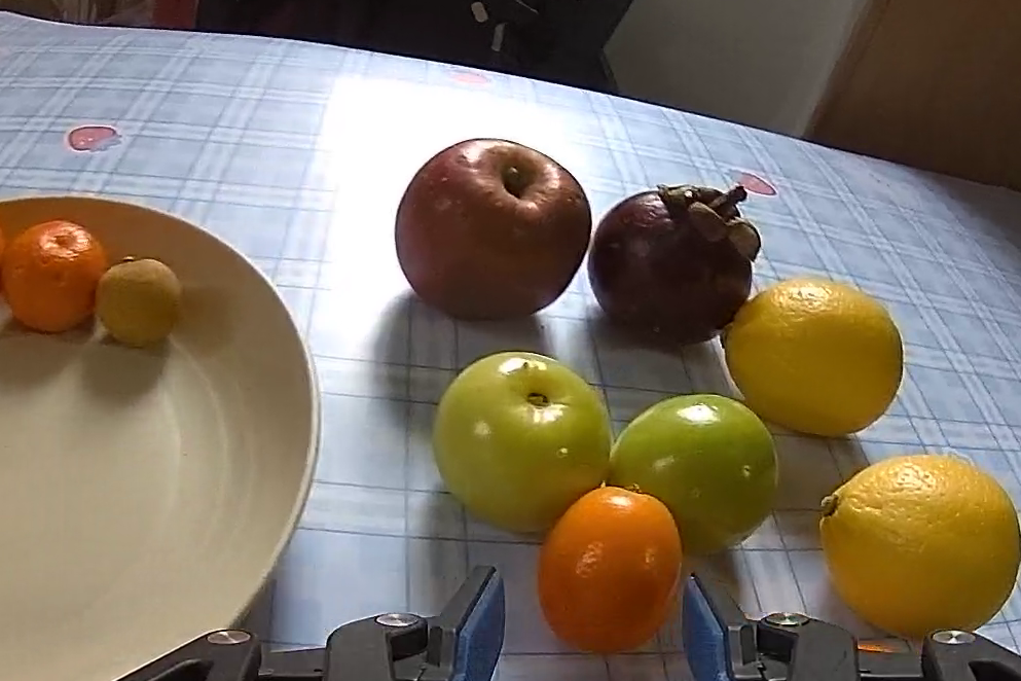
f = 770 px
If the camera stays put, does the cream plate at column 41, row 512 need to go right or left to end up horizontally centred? right
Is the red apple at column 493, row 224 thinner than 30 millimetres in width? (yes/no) no
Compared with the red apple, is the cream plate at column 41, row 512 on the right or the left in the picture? left
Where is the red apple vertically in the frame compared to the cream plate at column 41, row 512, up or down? up
